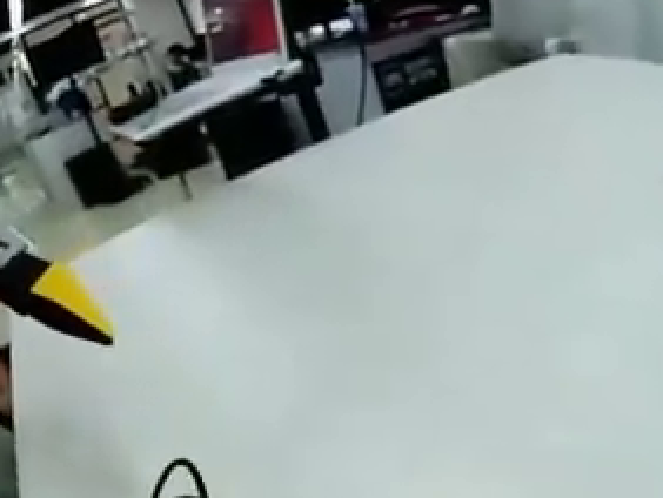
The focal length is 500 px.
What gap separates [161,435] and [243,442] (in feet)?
0.17

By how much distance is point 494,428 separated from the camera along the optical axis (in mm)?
213

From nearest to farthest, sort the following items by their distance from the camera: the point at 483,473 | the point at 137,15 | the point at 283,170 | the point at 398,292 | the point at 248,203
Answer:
the point at 483,473
the point at 398,292
the point at 248,203
the point at 283,170
the point at 137,15

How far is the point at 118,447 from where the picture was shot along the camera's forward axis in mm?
247

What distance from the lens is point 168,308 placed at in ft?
1.23

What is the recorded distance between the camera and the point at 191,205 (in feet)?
1.92

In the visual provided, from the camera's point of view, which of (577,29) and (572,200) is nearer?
(572,200)

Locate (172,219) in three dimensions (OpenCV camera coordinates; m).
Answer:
(-0.183, -0.035, 0.556)

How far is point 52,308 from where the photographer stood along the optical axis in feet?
0.68

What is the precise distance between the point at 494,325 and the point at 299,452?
0.433 feet

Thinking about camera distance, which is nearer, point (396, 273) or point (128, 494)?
point (128, 494)

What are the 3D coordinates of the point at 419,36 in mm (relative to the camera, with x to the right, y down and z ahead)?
(396, -859, 1893)

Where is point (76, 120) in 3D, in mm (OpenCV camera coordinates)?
(-1677, -908, 2972)

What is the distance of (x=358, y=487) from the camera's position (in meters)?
0.20

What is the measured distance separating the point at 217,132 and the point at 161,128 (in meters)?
1.99

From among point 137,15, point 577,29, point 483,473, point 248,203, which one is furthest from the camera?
point 137,15

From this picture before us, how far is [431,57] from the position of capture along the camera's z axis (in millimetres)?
1950

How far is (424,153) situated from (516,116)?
16.2 cm

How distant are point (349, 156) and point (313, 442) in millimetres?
419

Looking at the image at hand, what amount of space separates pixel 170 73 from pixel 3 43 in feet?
5.42

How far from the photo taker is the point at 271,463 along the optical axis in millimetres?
221

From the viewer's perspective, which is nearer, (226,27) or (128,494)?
(128,494)

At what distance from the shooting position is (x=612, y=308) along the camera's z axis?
0.857 ft
